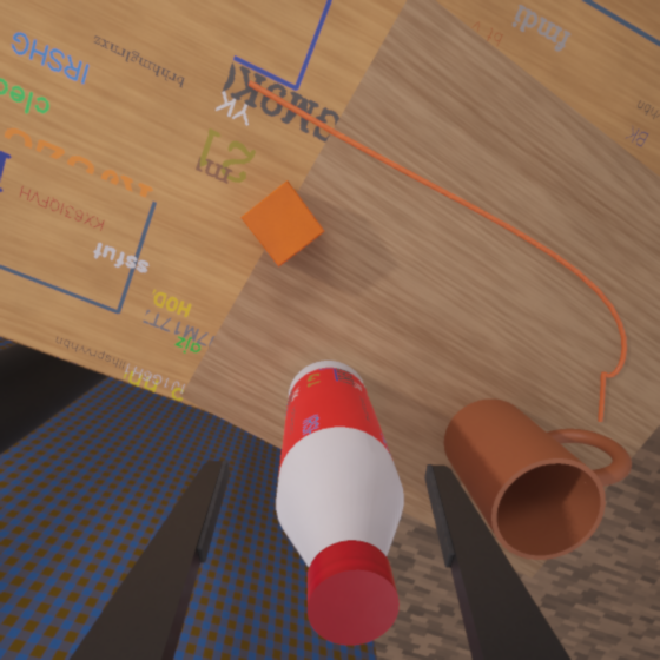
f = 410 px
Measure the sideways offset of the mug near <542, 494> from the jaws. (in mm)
146 mm right
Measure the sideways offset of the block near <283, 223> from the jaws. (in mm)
28 mm left
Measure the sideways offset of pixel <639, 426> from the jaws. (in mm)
242 mm right
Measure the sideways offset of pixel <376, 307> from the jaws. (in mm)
32 mm right
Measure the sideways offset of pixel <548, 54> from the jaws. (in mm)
135 mm right
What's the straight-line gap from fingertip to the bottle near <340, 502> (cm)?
5.6 cm
